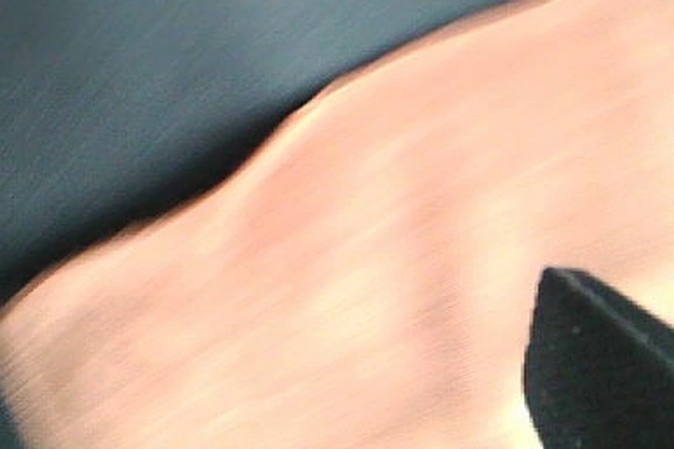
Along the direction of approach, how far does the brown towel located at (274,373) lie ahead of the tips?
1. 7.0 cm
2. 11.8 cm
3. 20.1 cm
2. 11.8 cm
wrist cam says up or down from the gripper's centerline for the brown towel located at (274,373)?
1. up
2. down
2. down
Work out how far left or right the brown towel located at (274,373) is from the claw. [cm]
right by 1.4 cm
